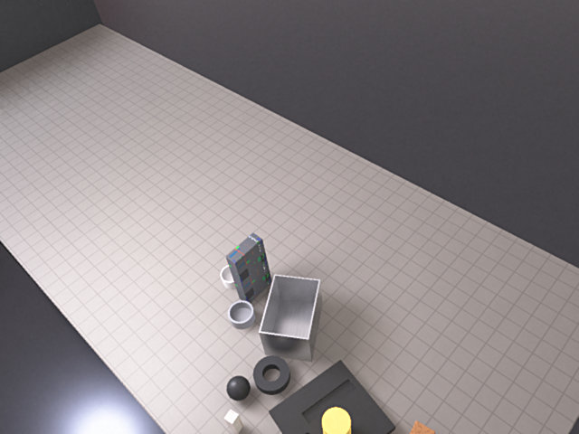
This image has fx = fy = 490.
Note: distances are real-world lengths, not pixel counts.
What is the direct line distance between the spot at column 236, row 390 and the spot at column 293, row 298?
0.217 m
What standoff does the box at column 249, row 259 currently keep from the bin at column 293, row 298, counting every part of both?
0.039 m
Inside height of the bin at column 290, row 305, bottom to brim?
0.084 m
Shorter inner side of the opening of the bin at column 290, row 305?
0.083 m
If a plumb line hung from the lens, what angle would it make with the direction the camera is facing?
42 deg
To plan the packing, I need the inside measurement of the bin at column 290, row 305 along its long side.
0.118 m
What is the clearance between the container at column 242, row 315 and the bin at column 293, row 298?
0.038 m
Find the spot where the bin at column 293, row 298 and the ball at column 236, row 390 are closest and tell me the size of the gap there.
0.061 m
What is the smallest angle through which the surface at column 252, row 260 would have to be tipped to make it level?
90 deg
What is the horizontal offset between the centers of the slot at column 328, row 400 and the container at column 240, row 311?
0.239 m
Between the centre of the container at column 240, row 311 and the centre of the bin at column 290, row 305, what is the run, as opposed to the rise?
0.107 m
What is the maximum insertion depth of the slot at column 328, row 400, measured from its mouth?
0.005 m
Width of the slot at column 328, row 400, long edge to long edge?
0.021 m
